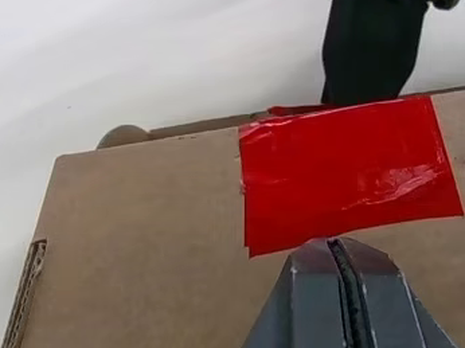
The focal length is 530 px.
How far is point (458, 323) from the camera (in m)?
0.100
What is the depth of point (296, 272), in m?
0.075
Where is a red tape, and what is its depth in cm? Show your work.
Location: (327, 174)
Endpoints: (245, 189), (446, 150)
Apparent span = sqrt((446 - 245)**2 + (189 - 150)**2) = 205 px
Physical span ~ 4.7 cm
Depth = focal length * physical span / apparent span = 530 * 4.7 / 205 = 12.2 cm
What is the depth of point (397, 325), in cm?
6.7
